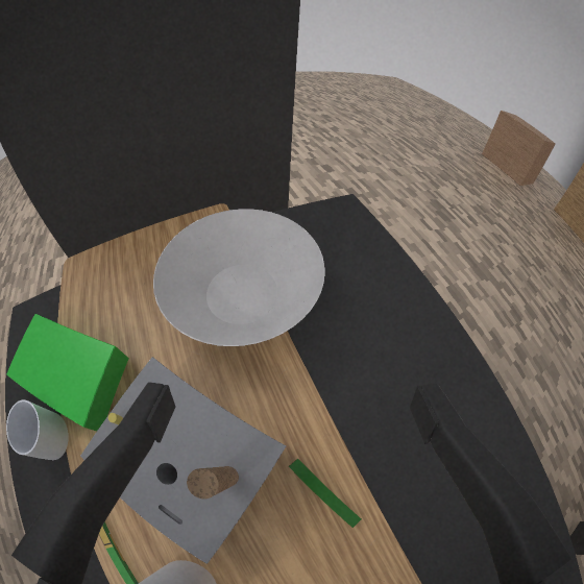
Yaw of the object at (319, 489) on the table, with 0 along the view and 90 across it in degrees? 46
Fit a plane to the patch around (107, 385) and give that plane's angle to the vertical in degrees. 0
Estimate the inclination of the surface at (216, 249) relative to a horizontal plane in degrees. 45
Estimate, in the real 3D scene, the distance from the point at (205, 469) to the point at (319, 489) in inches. 5.1
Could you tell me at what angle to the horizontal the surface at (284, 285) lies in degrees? 44
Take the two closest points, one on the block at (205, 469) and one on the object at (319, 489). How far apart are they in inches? 0.4
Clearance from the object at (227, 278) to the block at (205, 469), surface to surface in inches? 1.2
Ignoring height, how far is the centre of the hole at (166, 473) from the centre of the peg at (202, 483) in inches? 1.7
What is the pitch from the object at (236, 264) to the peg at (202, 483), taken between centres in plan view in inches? 6.9
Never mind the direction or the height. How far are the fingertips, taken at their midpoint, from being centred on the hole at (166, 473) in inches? 3.7
